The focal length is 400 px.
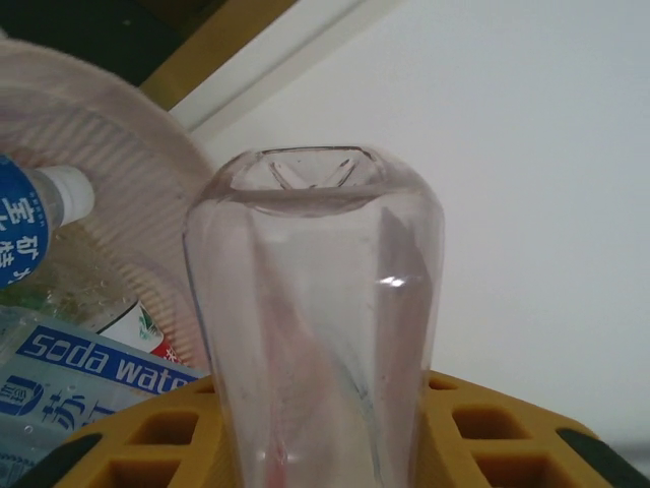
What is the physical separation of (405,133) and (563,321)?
396 millimetres

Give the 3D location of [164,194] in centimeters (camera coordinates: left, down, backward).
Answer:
(9.0, -2.7, -22.5)

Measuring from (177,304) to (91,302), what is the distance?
54 mm

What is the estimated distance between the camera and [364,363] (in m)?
0.066

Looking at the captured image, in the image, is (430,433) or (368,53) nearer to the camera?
(430,433)

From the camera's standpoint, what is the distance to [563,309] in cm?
59.6

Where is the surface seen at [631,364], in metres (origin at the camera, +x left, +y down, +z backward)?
(-0.503, 0.199, -0.635)

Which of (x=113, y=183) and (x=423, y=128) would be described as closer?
(x=113, y=183)

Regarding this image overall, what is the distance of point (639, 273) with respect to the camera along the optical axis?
529mm

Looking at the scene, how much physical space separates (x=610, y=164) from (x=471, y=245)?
18.9cm

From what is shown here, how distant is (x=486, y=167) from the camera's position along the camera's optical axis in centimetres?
48.7

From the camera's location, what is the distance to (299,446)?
0.214 feet

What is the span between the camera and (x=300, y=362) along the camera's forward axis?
66 mm

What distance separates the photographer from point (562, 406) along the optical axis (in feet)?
2.435

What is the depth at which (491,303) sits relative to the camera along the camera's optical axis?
2.043 feet

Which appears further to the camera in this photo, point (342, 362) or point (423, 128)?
point (423, 128)

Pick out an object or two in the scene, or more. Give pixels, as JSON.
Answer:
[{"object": "clear bottle", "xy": [316, 284]}]

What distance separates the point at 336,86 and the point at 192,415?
0.457 meters
